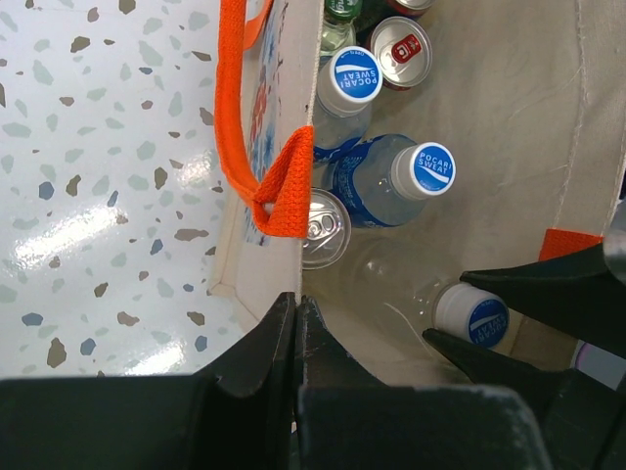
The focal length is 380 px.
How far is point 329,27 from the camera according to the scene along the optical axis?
243mm

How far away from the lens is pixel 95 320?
34.9 centimetres

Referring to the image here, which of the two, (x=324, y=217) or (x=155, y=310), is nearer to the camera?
(x=324, y=217)

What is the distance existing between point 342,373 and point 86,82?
37.9cm

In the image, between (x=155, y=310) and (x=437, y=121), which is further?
(x=155, y=310)

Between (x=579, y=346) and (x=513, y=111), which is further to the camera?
(x=513, y=111)

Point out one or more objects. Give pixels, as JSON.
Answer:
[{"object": "canvas wall", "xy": [278, 251]}]

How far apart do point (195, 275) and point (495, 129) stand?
0.290 m

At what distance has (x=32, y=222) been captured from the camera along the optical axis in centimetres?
33.2

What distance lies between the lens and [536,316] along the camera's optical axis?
0.188 metres

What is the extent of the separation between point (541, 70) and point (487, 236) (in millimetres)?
107

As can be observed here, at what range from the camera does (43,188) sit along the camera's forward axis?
1.093ft

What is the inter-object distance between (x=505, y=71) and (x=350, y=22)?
11.1 cm

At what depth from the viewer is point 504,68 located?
25.9 centimetres

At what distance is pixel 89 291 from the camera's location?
1.137 feet

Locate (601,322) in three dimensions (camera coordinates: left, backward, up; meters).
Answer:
(-0.116, -0.155, -0.035)

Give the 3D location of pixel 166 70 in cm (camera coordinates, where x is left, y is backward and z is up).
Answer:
(14.5, -35.9, 15.8)

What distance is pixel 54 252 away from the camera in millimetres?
337
